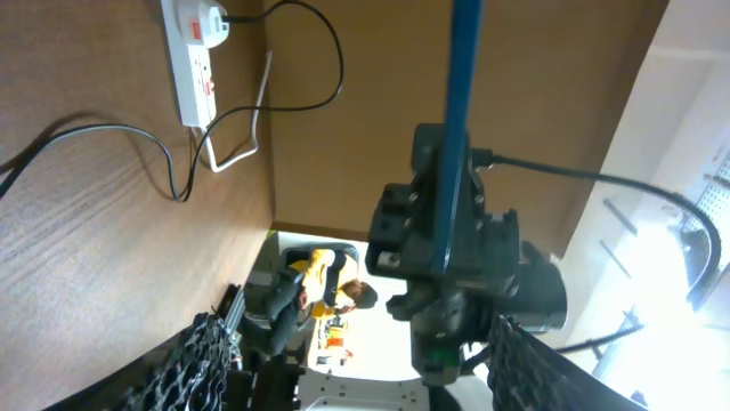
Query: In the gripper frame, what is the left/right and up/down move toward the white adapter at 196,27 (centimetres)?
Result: 18.7 cm to the left, 7.0 cm up.
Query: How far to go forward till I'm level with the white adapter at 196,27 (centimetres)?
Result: 38.1 cm.
